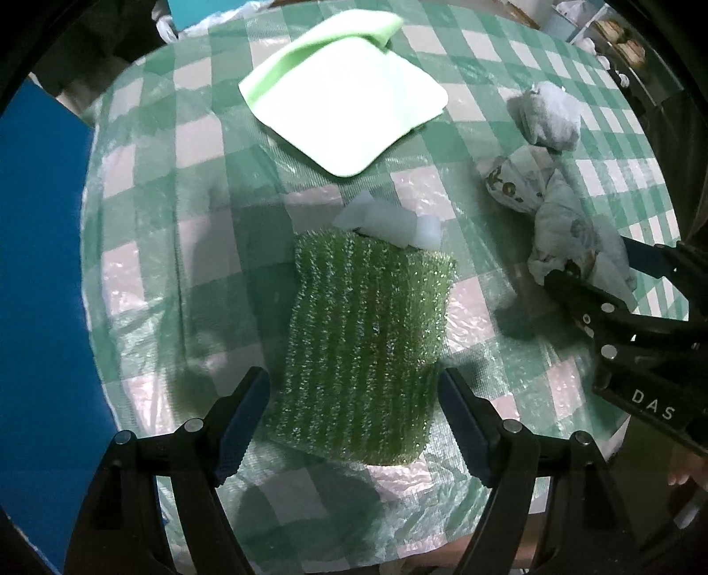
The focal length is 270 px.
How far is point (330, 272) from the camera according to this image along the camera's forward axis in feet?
0.35

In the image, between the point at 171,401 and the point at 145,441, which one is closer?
the point at 145,441

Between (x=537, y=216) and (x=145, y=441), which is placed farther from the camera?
(x=537, y=216)

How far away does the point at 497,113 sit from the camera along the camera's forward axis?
5.14 inches

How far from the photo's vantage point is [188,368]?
0.10 m

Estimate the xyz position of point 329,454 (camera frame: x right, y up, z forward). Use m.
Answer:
(-0.009, -0.064, 0.098)

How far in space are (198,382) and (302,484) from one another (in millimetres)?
68

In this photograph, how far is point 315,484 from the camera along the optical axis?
0.347 feet

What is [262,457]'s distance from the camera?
4.11 inches

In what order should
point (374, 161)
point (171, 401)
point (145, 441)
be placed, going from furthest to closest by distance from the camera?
point (374, 161), point (171, 401), point (145, 441)

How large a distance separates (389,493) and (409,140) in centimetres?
18.1

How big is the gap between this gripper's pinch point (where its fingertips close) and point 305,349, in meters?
0.04

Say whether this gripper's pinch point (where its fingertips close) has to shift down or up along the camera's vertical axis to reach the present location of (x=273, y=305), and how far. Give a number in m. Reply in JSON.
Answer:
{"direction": "up", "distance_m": 0.032}

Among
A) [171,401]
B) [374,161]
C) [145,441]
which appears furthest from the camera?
[374,161]

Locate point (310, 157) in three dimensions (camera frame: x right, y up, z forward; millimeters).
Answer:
(-19, 66, 114)

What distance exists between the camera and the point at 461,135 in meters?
0.13

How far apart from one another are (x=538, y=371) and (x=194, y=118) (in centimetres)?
23.7

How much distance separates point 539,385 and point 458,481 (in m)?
0.07

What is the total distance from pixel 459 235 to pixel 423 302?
0.146 ft

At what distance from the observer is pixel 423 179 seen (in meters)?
0.12

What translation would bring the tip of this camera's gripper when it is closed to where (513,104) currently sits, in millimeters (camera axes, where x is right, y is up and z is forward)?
(116, 174, 1)

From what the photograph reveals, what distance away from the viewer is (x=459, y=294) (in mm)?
123

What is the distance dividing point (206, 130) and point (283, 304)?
0.10m

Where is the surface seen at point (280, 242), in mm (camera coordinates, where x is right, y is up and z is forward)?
(-31, 24, 114)

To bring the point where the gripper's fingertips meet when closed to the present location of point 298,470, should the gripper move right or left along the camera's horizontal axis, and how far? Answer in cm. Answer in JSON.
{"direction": "left", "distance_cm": 2.5}

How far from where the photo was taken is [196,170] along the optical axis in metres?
0.11

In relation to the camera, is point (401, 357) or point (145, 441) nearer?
point (145, 441)
